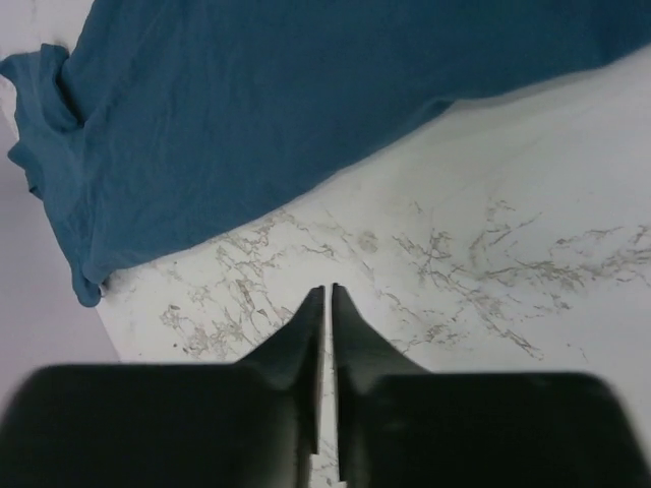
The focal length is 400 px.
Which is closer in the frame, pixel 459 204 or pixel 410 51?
pixel 410 51

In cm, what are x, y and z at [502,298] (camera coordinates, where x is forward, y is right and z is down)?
(17.8, 7.7, 2.4)

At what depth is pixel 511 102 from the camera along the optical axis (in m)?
0.147

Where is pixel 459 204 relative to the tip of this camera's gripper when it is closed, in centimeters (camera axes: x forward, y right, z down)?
(2.5, 5.8, -3.6)

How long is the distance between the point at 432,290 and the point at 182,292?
0.267 meters

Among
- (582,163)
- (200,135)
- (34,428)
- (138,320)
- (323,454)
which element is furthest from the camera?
(138,320)

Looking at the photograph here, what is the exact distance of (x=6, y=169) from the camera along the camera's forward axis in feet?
1.724

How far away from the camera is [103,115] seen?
324 millimetres

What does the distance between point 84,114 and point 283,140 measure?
0.778 ft

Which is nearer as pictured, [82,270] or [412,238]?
[412,238]

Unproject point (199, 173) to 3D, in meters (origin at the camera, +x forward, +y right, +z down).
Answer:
(0.276, -0.091, -0.050)

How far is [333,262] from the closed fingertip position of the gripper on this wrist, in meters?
0.089

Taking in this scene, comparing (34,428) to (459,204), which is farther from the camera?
(459,204)

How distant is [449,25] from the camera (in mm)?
142

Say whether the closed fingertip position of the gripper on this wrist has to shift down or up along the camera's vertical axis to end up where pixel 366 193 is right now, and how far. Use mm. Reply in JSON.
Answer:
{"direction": "up", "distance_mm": 45}

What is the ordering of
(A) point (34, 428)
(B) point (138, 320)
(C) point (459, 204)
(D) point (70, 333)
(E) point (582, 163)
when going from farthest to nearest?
(D) point (70, 333)
(B) point (138, 320)
(C) point (459, 204)
(E) point (582, 163)
(A) point (34, 428)

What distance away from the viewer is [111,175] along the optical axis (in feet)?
1.162

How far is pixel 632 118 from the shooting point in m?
0.127

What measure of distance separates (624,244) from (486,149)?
0.196 ft

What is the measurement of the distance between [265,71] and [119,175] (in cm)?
20.9

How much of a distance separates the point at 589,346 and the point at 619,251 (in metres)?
0.044

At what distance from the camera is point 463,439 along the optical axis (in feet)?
0.100

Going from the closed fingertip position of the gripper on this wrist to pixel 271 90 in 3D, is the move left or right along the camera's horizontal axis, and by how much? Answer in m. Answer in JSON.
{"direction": "left", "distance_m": 0.030}

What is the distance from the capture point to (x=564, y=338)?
16.8cm

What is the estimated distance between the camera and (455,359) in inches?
8.20

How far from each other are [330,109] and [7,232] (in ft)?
1.786

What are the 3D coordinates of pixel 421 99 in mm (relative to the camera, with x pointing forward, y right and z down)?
(156, 35, -58)
